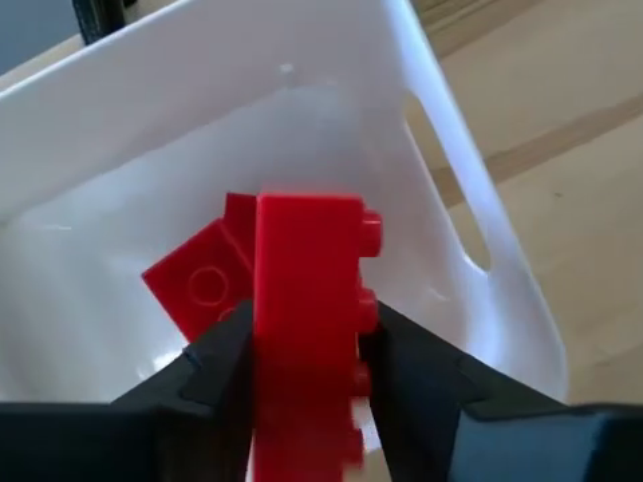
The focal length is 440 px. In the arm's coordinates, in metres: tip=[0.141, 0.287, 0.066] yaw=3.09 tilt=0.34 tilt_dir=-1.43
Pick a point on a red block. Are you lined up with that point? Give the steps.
Red block: at (306, 308)
Going straight down, the gripper lands at: (316, 320)
Offset right in the image ≈ -0.002 m
Offset up in the image ≈ 0.008 m
Image right, in the arm's axes = (cos(yaw), sin(yaw)) = (cos(3.09), sin(3.09)) = (-0.999, 0.052)
Image up, in the arm's axes = (-sin(yaw), cos(yaw)) = (-0.052, -0.999)
Move = offset right * image right + offset up * image up = -0.002 * (-0.999, 0.052) + 0.008 * (-0.052, -0.999) = (0.002, -0.008) m
New position = tip + move = (0.141, 0.287) + (0.002, -0.008) = (0.143, 0.279) m
Distance to move = sqrt(0.002^2 + (-0.008)^2) = 0.008 m
Lined up (within 0.02 m)? 0.008 < 0.02, so yes
